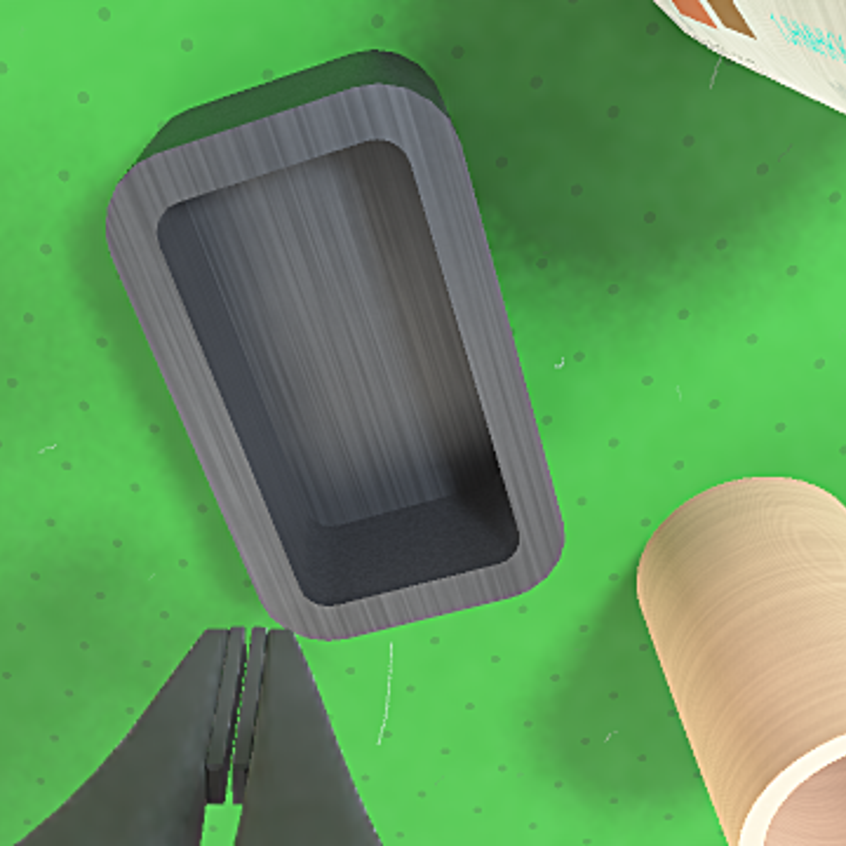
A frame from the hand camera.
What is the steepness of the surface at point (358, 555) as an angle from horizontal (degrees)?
90 degrees
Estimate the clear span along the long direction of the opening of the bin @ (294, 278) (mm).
77 mm
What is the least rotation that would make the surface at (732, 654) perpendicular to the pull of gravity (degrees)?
90 degrees
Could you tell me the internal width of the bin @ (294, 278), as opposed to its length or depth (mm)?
40 mm
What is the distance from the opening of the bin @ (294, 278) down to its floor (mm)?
27 mm
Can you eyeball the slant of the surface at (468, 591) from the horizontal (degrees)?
0 degrees
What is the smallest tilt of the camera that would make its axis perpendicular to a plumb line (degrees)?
63 degrees
